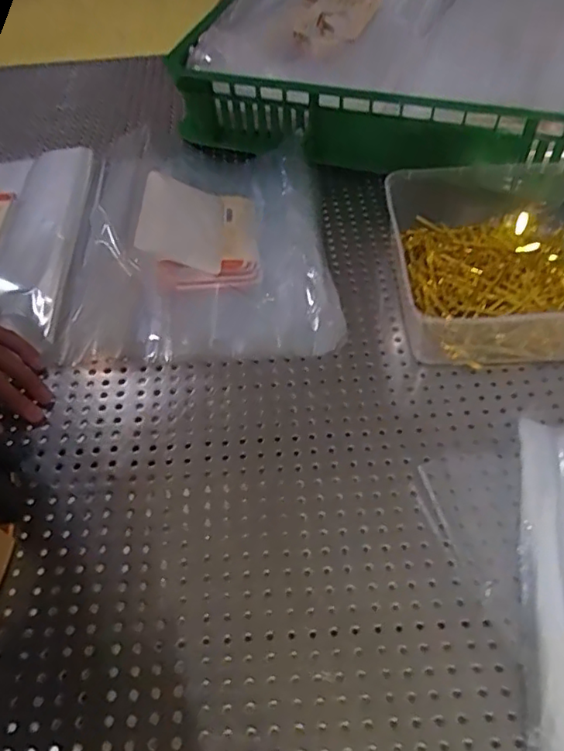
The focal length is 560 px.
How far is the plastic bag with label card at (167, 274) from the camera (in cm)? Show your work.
Edge pixels: (65, 324), (346, 324)
Physical size ≈ 29.0 cm
Size in the image = 346 - 65 = 281 px
Depth = focal length * physical size / size in the image = 560 * 29.0 / 281 = 57.8 cm
